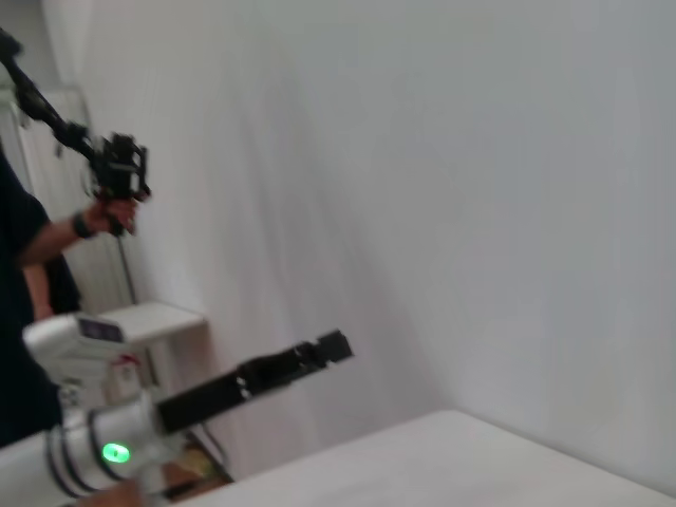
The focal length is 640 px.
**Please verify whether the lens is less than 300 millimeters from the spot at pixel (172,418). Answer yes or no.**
No

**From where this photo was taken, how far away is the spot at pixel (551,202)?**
65.1 centimeters

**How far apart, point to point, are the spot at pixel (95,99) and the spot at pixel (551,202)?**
220.9 centimeters

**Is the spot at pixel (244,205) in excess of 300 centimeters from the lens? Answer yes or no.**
No

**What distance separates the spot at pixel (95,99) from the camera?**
245.3 centimeters

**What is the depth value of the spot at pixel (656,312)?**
57.6 centimeters

